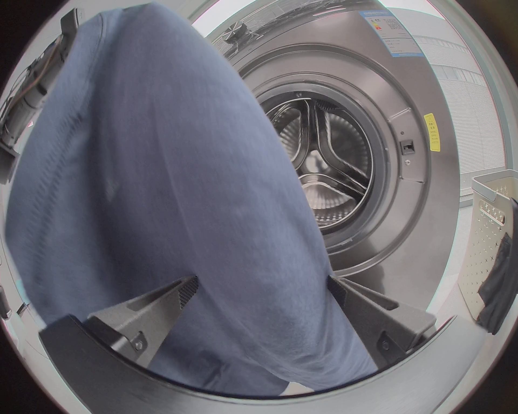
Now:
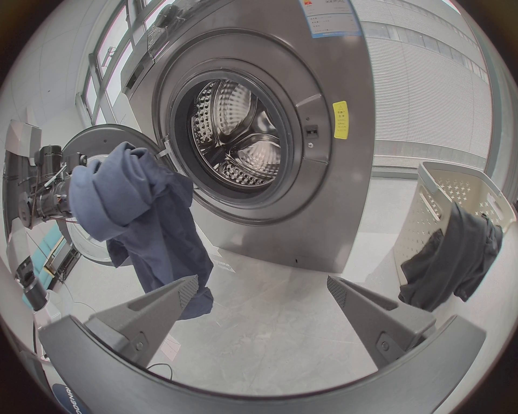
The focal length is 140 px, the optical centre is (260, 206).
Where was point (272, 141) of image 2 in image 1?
[323, 182]
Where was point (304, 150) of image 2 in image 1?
[400, 168]
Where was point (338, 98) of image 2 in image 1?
[425, 111]
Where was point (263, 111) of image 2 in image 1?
[314, 149]
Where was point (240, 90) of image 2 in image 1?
[289, 131]
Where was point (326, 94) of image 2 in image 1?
[414, 107]
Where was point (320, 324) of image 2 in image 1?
out of view
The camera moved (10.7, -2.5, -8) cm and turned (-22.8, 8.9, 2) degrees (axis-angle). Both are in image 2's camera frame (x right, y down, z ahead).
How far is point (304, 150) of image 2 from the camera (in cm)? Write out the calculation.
Same point in image 1: (400, 168)
Lens distortion: too large to triangulate
Depth ≈ 22.3 cm
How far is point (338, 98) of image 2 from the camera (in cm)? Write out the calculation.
Same point in image 1: (425, 111)
Lens distortion: too large to triangulate
Depth ≈ 14.6 cm
